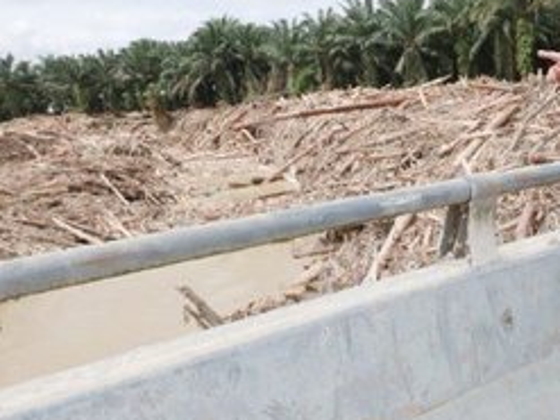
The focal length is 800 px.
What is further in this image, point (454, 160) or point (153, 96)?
point (153, 96)

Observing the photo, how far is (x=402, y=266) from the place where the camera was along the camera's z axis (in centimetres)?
995

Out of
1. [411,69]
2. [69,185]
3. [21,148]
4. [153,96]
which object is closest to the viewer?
[69,185]

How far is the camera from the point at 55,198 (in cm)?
1939

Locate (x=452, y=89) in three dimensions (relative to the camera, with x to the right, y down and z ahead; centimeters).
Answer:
(413, -286, 1915)

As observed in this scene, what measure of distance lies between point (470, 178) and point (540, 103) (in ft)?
35.7

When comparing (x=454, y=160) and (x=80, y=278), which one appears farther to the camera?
(x=454, y=160)

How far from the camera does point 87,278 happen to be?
2.38 meters

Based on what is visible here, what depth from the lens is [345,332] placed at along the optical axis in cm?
297

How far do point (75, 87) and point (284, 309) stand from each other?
231ft

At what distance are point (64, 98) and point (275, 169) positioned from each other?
5636cm

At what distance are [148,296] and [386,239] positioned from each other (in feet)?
13.2

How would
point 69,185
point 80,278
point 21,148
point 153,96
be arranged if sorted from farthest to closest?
1. point 153,96
2. point 21,148
3. point 69,185
4. point 80,278

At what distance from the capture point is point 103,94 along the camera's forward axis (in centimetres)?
7067

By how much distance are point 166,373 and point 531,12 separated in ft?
129

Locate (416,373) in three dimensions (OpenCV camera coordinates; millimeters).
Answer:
(552, 663, 3190)

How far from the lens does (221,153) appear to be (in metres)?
27.6

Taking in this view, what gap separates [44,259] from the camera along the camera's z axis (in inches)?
91.1

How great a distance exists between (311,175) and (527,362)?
48.7 feet

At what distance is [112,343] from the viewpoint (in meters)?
10.6

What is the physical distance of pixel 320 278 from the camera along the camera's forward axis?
11472mm

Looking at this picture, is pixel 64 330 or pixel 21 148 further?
pixel 21 148

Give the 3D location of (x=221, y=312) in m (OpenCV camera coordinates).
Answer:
(-0.78, 1.40, 11.07)
